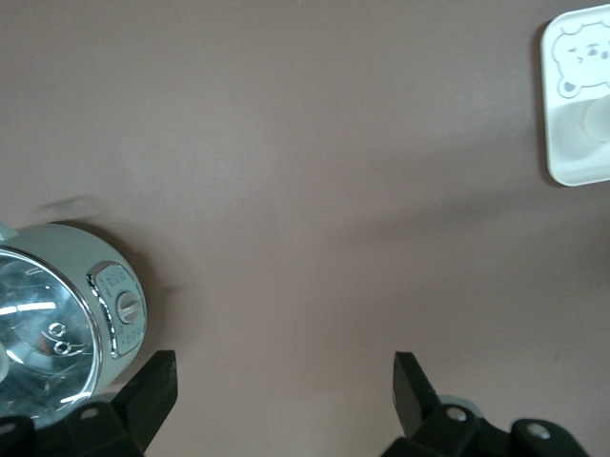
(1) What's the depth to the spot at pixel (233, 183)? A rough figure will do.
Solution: ~52 cm
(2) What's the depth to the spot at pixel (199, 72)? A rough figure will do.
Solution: ~49 cm
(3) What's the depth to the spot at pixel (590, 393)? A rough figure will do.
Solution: ~57 cm
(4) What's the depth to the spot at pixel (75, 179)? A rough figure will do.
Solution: ~52 cm
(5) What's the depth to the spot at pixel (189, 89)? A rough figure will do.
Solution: ~50 cm
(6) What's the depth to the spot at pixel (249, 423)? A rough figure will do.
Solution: ~59 cm
